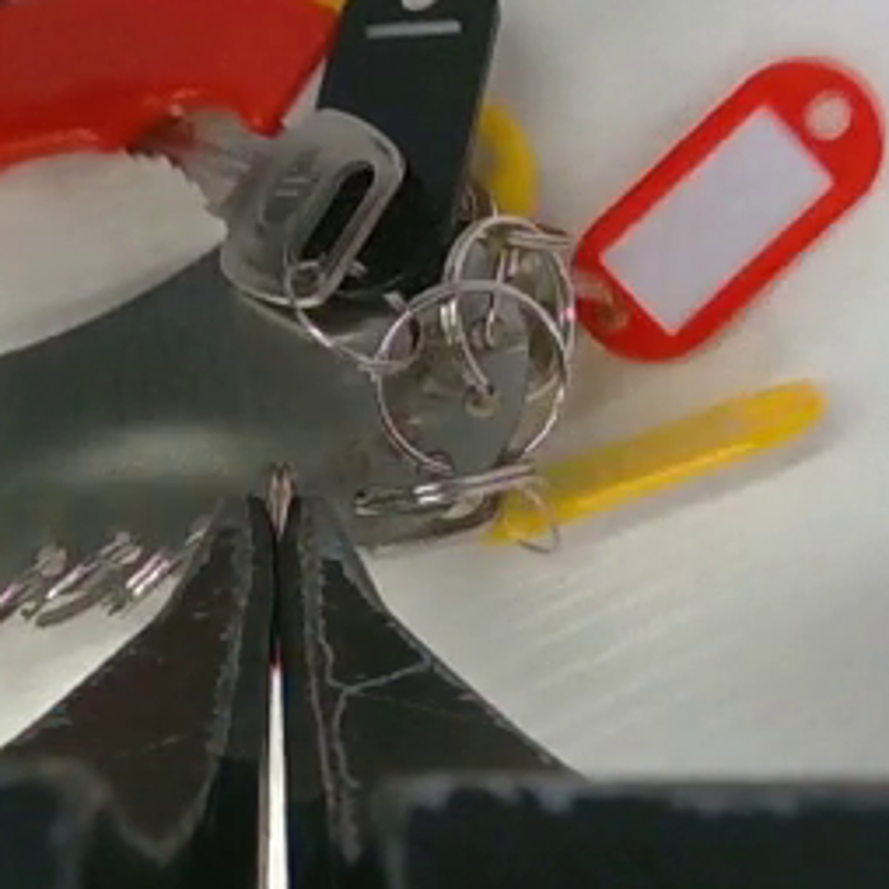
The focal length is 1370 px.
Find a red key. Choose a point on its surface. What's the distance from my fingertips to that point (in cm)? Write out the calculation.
Where the fingertips would meet: pixel (280, 523), depth ~ 14.9 cm
Red key: pixel (782, 155), depth ~ 18.4 cm
Ahead = object depth - fingertip depth = 18.4 - 14.9 = 3.5 cm
Right of the fingertips ~ 6.7 cm
Down from the fingertips ~ -4.6 cm
Straight-line distance = sqrt(ahead**2 + right**2 + down**2) = sqrt(3.5**2 + 6.7**2 + (-4.6)**2) = 8.8 cm
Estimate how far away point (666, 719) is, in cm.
18.6
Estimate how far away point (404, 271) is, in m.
0.162
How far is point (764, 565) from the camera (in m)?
0.184
